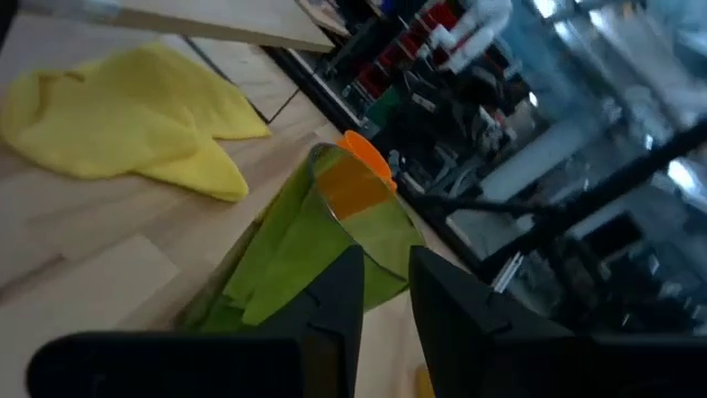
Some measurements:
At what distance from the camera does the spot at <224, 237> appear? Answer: 32.5 cm
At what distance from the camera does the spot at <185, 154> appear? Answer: 31.3 cm
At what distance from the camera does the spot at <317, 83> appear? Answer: 80.3 cm
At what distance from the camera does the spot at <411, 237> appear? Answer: 22.0 cm
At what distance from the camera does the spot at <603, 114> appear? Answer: 375.2 cm
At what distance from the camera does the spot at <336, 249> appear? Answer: 16.1 cm
